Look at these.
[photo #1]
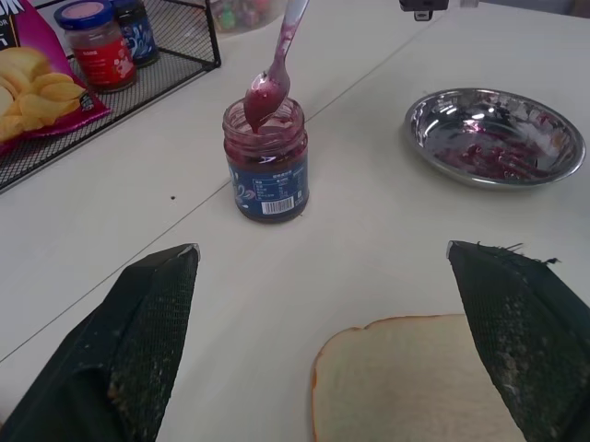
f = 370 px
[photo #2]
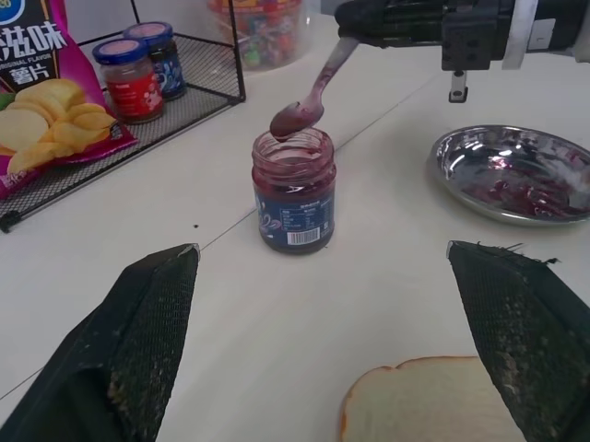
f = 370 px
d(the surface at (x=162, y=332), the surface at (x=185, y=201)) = 264 millimeters.
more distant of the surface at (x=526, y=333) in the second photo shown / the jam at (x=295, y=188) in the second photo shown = The jam at (x=295, y=188) in the second photo shown.
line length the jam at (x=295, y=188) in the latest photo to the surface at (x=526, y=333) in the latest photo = 171 millimeters.
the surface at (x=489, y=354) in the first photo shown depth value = 82 millimeters.
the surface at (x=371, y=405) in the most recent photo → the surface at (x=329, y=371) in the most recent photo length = 31 millimeters.
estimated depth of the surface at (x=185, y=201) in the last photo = 327 millimeters.
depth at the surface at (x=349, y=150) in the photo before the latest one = 335 millimeters.
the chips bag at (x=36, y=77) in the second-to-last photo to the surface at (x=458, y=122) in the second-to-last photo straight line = 379 millimeters.
